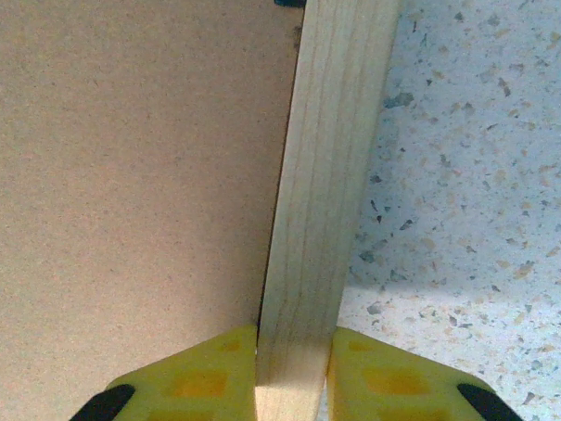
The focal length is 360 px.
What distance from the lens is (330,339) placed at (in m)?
0.084

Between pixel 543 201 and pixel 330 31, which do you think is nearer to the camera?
pixel 330 31

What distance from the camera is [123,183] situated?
11.2cm

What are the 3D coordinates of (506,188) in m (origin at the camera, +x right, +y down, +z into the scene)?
(0.061, -0.006, 0.096)

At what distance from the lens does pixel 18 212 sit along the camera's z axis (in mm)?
119

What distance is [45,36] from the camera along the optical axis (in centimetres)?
10.5

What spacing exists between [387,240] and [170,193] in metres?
0.066

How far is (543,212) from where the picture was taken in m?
0.096

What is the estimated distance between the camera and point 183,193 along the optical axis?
0.110m

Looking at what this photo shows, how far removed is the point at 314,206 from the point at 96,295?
0.085 metres

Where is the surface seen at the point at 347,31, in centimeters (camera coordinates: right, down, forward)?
(1.4, -3.7, 7.4)

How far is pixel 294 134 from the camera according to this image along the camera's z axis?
0.258 ft

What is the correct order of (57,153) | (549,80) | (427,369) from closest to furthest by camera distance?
(427,369) < (549,80) < (57,153)

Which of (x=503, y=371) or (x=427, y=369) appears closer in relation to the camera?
(x=427, y=369)

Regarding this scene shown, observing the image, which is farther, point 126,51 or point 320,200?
point 126,51

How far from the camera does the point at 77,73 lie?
0.350 feet

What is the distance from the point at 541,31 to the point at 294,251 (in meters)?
0.080

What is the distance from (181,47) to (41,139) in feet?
0.175

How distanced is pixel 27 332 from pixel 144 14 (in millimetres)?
115

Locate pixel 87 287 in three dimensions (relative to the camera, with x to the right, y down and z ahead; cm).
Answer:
(-6.4, 2.6, 12.2)

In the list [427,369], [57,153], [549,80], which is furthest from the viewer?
[57,153]

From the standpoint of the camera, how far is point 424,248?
0.337 ft

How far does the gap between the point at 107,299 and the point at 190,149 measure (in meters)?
0.059
